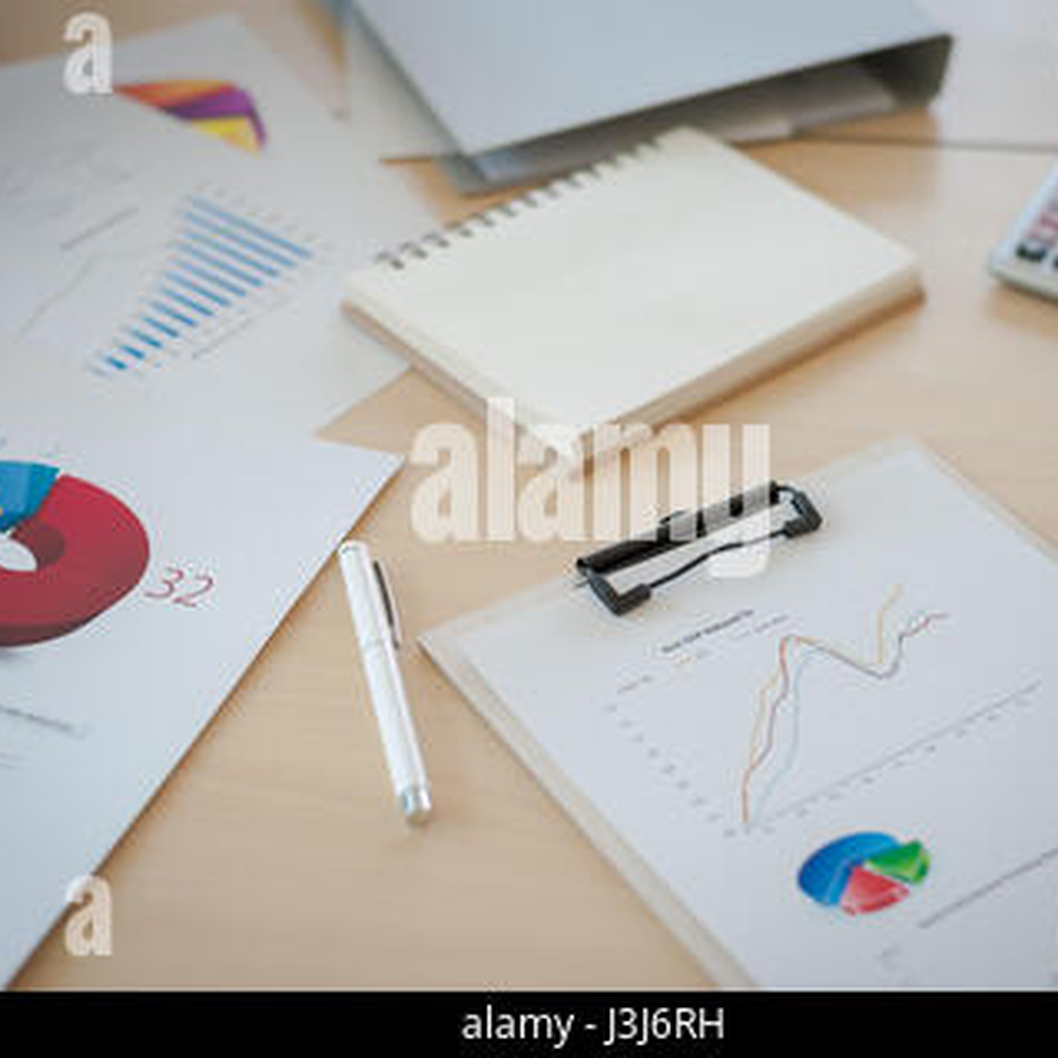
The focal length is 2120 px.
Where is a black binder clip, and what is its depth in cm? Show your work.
Position in the image: (688, 535)
Edge pixels: (588, 582), (807, 499)
Size in the image = sqrt((807 - 588)**2 + (582 - 499)**2) = 234 px
True size ~ 9.7 cm
Distance from the camera = focal length * true size / size in the image = 2120 * 9.7 / 234 = 87.9 cm
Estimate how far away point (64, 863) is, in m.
0.788
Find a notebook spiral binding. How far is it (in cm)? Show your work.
Position in the image: (515, 207)
Edge pixels: (379, 263), (658, 144)
Size in the image = sqrt((658 - 379)**2 + (263 - 144)**2) = 303 px
True size ~ 14.4 cm
Distance from the camera = focal length * true size / size in the image = 2120 * 14.4 / 303 = 100.8 cm
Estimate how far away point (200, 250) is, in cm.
103.1
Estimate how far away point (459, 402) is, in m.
0.963
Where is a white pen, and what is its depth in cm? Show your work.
Position in the image: (386, 674)
Edge pixels: (353, 542), (419, 820)
Size in the image = sqrt((419 - 353)**2 + (820 - 542)**2) = 286 px
True size ~ 11.5 cm
Distance from the camera = focal length * true size / size in the image = 2120 * 11.5 / 286 = 85.2 cm
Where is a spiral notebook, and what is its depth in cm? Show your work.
Position in the image: (628, 290)
Edge pixels: (363, 316), (907, 250)
Size in the image = sqrt((907 - 363)**2 + (316 - 250)**2) = 548 px
True size ~ 25.6 cm
Distance from the camera = focal length * true size / size in the image = 2120 * 25.6 / 548 = 99.0 cm
